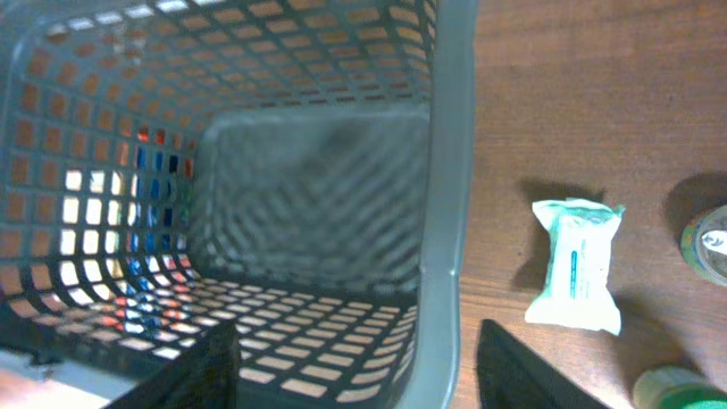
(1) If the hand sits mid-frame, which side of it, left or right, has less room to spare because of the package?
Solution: right
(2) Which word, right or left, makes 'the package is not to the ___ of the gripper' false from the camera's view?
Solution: right
